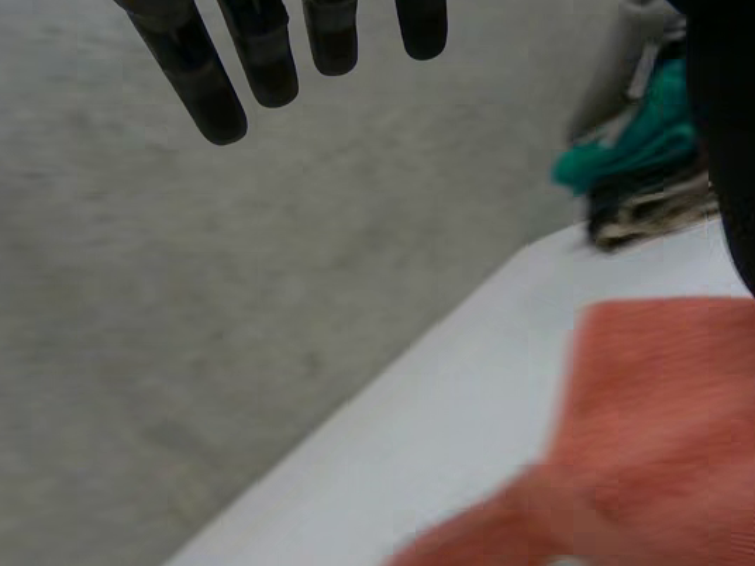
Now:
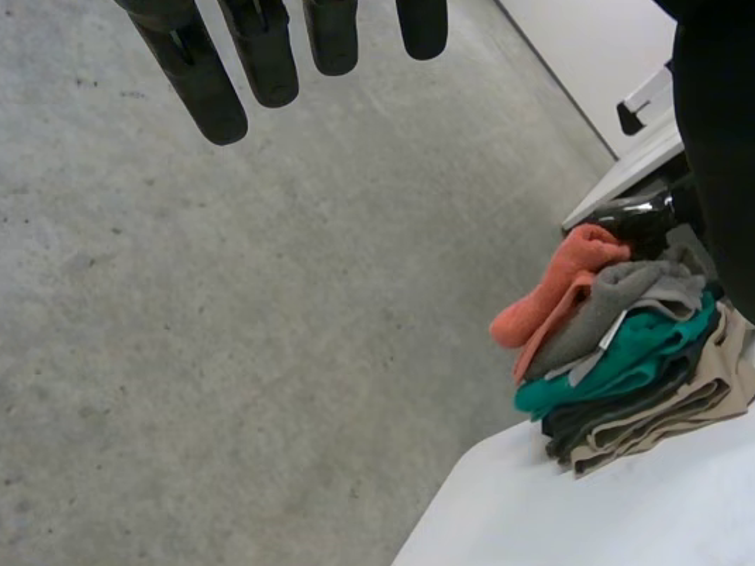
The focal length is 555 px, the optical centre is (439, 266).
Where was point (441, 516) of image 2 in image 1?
[484, 292]
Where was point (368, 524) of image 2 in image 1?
[414, 291]
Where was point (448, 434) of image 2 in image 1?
[510, 226]
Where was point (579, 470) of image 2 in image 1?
[611, 250]
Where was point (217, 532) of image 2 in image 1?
[269, 271]
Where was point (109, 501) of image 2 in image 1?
[174, 228]
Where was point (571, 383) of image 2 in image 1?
[608, 151]
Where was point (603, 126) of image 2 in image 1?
out of view
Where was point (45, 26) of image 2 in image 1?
out of view
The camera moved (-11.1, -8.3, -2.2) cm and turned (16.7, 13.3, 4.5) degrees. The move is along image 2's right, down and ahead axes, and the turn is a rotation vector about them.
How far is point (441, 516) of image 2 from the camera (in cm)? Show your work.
Same point in image 1: (484, 292)
Lens distortion: small
With the camera's turn undone = (484, 292) rotated by (-16.7, -13.3, -4.5) degrees = (361, 464)
Disparity in x = 361 - 441 = -80 px
Pixels from centre = 361 - 439 = -78 px
Depth = (focal length * move right - pixels from centre * move ahead) / disparity = (555 * (-11.1) - (-78) * (-2.2)) / (-80) = (-6160.5 - 171.6) / (-80) = -6332.1 / (-80) = 79.2 cm
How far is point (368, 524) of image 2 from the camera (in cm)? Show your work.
Same point in image 1: (414, 291)
Lens distortion: small
With the camera's turn undone = (414, 291) rotated by (-16.7, -13.3, -4.5) degrees = (284, 473)
Disparity in x = 284 - 368 = -84 px
Pixels from centre = 284 - 439 = -155 px
Depth = (focal length * move right - pixels from centre * move ahead) / disparity = (555 * (-11.1) - (-155) * (-2.2)) / (-84) = (-6160.5 - 341) / (-84) = -6501.5 / (-84) = 77.4 cm
